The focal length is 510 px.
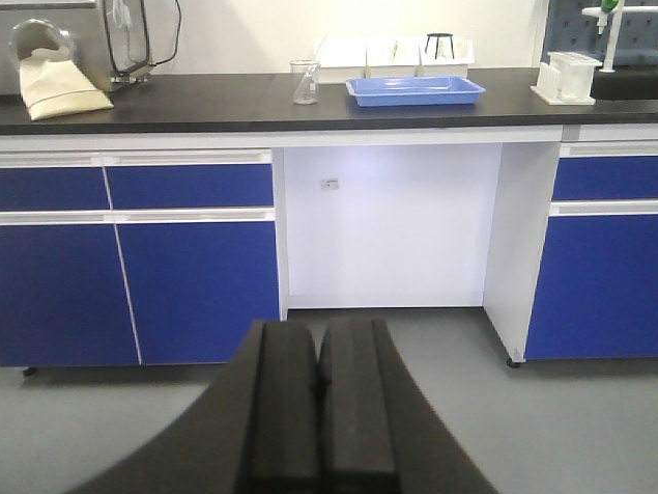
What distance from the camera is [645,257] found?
4.227ft

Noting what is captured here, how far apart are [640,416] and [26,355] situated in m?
1.620

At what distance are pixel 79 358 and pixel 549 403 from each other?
1.266m

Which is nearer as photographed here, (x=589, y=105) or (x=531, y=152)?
(x=589, y=105)

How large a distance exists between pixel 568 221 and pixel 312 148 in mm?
721

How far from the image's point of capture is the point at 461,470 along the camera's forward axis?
0.230 feet

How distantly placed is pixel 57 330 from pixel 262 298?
1.813 ft

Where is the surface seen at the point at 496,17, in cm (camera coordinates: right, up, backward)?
(55.9, 76.7, -168.6)

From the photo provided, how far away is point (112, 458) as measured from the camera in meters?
1.226

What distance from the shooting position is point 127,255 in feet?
4.125

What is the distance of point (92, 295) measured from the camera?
1.302 meters

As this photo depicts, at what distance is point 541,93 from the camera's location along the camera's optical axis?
4.229 feet

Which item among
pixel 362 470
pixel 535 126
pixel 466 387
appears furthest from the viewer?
pixel 466 387

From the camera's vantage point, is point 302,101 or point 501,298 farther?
point 501,298

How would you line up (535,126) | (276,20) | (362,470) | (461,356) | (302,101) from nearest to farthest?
(362,470)
(535,126)
(302,101)
(461,356)
(276,20)

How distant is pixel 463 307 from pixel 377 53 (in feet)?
2.936

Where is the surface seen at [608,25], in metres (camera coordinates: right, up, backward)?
(0.916, 0.726, -1.663)

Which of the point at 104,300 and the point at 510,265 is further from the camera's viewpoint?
the point at 510,265

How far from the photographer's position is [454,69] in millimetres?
1499

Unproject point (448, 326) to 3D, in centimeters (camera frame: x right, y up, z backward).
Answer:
(39.0, -26.0, -169.7)

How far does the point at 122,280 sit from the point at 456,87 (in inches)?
39.85

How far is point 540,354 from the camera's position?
4.646 ft

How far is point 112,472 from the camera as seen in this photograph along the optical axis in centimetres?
6.6
